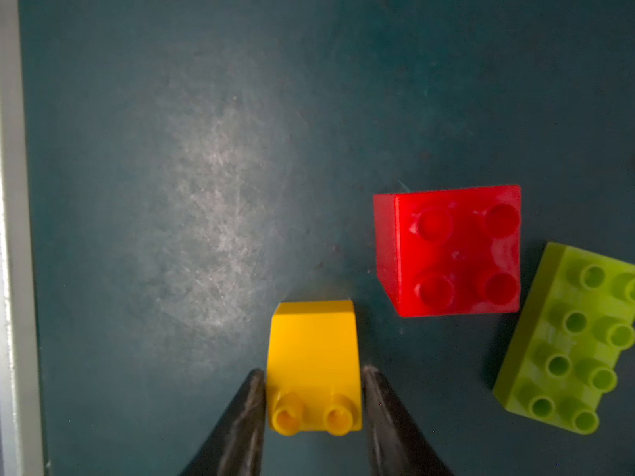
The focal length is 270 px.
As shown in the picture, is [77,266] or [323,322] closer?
[323,322]

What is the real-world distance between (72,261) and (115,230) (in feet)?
0.085

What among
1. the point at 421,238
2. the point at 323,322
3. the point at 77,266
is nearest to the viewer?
the point at 421,238

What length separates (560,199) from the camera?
0.112 meters

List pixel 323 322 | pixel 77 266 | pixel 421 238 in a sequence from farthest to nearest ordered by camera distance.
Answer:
pixel 77 266 > pixel 323 322 > pixel 421 238

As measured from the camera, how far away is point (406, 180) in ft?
0.362

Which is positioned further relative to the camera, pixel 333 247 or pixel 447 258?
pixel 333 247

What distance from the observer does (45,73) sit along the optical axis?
0.107 meters

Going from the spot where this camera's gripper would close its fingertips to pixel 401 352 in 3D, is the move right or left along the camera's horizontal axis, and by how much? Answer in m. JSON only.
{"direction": "right", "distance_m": 0.036}

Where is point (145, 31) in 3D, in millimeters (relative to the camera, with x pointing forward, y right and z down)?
(105, -71, -79)

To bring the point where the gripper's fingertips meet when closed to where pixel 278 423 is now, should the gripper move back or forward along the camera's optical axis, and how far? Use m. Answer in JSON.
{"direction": "back", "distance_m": 0.018}

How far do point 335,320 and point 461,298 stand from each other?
0.041 meters

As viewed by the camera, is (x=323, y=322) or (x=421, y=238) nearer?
(x=421, y=238)

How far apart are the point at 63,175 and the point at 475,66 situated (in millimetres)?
177

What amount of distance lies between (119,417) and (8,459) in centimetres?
6.2

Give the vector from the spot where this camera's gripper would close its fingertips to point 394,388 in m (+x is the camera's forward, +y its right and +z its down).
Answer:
(0.024, 0.034, 0.011)

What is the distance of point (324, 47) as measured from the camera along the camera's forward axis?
105 millimetres

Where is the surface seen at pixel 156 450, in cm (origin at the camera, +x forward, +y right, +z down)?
(12.4, -7.8, 9.5)

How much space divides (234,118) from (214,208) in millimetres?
36

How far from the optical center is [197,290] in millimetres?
116

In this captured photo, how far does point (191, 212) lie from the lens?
0.368 feet

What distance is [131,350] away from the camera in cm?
11.9

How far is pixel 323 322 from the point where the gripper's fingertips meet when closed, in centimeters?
2.2

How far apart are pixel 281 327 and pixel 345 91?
88 mm

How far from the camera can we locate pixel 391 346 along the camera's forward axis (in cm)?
11.8

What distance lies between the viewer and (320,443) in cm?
12.3

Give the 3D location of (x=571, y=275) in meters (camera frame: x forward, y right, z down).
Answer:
(0.099, 0.089, 0.012)
